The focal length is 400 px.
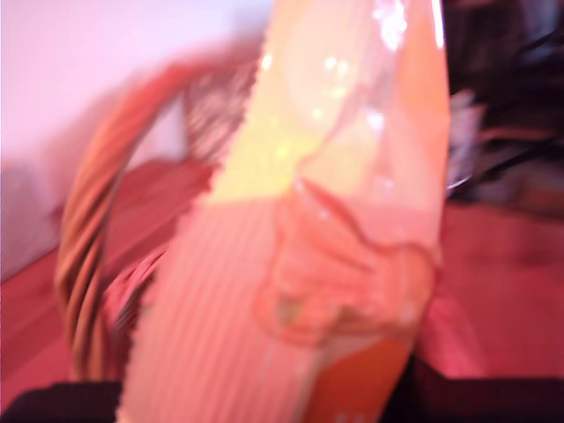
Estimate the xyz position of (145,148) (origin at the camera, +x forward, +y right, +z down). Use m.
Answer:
(0.732, -0.260, -0.124)

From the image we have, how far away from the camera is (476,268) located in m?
0.419

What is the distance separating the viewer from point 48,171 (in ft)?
1.889

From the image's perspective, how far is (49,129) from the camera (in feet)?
1.863

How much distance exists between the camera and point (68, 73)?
1.885 feet

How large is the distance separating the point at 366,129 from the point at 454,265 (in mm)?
394

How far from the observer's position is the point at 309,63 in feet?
0.232

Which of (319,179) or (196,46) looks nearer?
(319,179)

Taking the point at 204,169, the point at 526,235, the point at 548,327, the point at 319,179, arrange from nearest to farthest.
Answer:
the point at 319,179 < the point at 548,327 < the point at 526,235 < the point at 204,169

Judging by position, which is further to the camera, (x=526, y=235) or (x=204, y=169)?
(x=204, y=169)

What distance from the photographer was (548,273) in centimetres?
40.5

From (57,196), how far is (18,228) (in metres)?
0.146

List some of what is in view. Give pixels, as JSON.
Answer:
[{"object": "bag", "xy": [291, 264]}]

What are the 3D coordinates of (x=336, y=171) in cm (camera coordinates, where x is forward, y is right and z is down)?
(6.9, 0.8, -0.8)

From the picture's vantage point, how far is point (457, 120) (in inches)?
61.98

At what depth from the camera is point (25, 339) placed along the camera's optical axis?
1.237 ft
